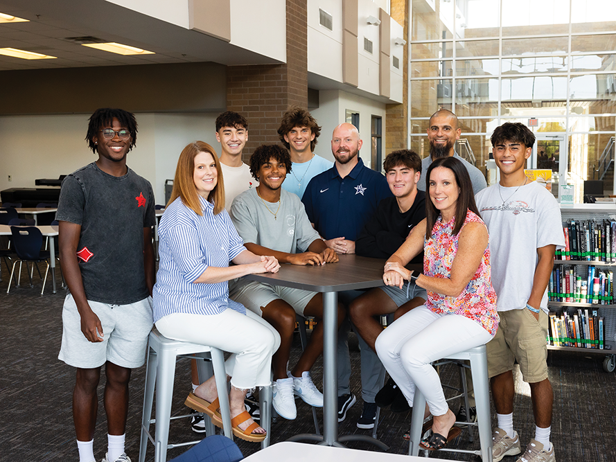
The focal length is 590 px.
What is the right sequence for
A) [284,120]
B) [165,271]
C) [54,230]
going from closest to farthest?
[165,271] < [284,120] < [54,230]

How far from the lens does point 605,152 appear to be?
1401cm

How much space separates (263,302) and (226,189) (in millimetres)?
1050

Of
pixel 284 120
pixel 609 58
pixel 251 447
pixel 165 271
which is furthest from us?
pixel 609 58

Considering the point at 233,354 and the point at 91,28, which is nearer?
the point at 233,354

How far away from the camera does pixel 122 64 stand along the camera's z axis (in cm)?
1035

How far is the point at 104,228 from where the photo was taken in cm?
260

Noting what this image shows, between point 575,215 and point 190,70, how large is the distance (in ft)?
24.0

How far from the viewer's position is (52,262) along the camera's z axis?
7.58 metres

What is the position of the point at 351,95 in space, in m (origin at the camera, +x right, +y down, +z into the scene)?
(1.00, -3.10, 13.47)

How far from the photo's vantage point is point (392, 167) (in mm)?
3105

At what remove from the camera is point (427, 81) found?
1585 cm

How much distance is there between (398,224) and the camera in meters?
3.20

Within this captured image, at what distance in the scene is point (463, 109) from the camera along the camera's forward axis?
15275mm

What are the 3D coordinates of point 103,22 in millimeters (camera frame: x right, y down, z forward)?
(-2186, -2231, 6356)

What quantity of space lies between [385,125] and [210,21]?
32.1 feet

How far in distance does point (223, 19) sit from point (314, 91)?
551 centimetres

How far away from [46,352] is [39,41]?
16.8 ft

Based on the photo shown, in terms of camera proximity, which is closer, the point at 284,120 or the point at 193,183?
the point at 193,183

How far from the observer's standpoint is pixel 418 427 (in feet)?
8.41

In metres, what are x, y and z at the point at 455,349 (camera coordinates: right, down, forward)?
(0.63, 0.50, 2.50)

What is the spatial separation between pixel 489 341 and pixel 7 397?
313cm

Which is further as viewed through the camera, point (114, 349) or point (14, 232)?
point (14, 232)
